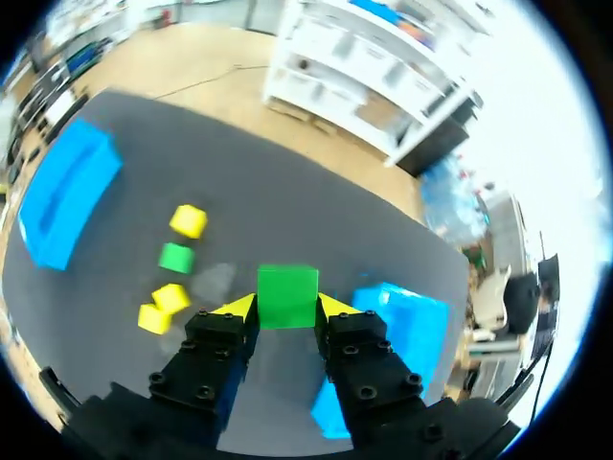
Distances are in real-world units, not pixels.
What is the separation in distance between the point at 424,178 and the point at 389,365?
1.913 meters

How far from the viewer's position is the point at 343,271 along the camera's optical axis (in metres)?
0.297

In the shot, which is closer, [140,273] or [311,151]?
[140,273]

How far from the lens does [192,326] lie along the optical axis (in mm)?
78

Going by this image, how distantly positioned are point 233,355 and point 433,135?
1.663 metres

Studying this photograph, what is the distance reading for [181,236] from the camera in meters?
0.251

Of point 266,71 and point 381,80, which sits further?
point 266,71

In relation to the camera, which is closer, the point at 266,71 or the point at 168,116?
the point at 168,116

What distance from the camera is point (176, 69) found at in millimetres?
1325

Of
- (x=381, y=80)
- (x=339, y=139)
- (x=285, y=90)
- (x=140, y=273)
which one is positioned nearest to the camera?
(x=140, y=273)

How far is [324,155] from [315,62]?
2.216ft

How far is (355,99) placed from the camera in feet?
3.655

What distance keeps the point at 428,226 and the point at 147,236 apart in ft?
5.776

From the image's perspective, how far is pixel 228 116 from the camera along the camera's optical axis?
1.256 meters

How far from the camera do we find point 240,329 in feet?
0.269

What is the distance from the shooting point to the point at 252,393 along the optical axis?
0.200m

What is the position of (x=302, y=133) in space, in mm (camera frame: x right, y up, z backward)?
(57, 649, -1360)

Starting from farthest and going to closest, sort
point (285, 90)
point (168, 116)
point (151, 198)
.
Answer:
point (285, 90) > point (168, 116) > point (151, 198)

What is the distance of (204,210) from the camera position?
0.272 m

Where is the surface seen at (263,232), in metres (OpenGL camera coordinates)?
(-0.043, -0.012, -0.285)

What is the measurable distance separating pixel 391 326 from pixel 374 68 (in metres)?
1.303

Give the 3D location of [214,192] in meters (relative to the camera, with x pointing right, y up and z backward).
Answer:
(-0.120, 0.047, -0.285)

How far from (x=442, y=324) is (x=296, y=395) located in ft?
0.845
